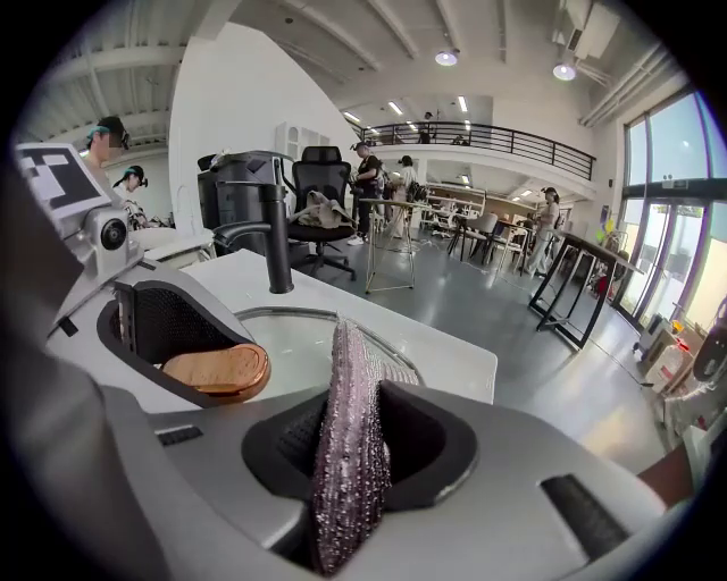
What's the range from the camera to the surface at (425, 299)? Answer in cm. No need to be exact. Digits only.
131
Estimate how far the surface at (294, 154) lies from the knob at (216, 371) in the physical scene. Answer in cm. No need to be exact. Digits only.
318
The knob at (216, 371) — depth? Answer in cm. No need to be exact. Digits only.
7
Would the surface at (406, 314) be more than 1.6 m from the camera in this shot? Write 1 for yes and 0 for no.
0
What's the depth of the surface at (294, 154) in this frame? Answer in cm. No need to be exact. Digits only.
211
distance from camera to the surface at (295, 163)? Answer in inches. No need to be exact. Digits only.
49
